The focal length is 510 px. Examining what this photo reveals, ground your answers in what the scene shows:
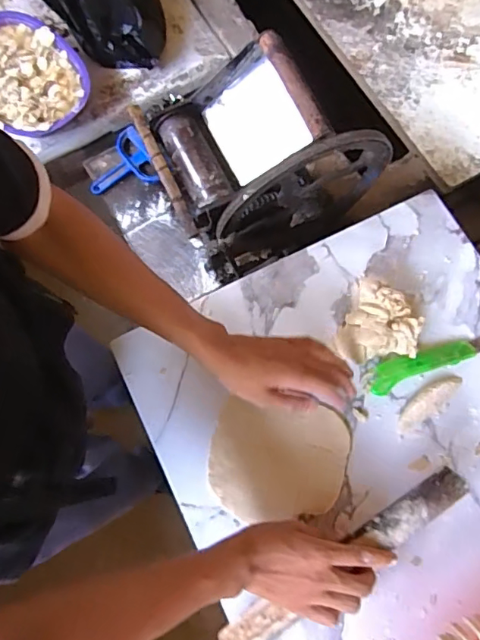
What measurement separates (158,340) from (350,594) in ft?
1.152

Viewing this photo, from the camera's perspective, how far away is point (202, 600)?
0.464 meters

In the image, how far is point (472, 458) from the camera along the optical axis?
0.634 meters

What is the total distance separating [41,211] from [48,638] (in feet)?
1.047

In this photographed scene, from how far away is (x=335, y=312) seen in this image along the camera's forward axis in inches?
26.44

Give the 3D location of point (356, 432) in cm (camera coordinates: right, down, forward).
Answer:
(13.9, 13.6, 63.7)

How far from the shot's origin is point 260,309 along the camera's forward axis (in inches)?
26.54

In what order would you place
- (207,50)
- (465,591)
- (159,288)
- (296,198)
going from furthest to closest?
(207,50)
(296,198)
(465,591)
(159,288)

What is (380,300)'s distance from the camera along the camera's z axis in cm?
63.6

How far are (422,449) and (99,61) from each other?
93.5 cm

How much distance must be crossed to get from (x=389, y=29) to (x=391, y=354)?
0.767m

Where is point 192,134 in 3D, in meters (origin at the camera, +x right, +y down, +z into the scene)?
(-0.070, -0.268, 0.717)

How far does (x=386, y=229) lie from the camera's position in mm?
709

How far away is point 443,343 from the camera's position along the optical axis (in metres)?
0.668

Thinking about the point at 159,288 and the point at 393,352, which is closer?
the point at 159,288

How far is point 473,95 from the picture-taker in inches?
40.46

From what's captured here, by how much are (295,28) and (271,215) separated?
23.55 inches

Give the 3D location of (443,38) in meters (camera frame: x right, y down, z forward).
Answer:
(0.415, -0.581, 1.051)

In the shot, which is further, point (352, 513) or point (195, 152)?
point (195, 152)

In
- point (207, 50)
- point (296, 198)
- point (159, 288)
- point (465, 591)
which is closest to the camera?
point (159, 288)

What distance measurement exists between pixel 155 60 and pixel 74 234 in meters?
0.731

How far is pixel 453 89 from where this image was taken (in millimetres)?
1024

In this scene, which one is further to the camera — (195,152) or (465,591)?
(195,152)
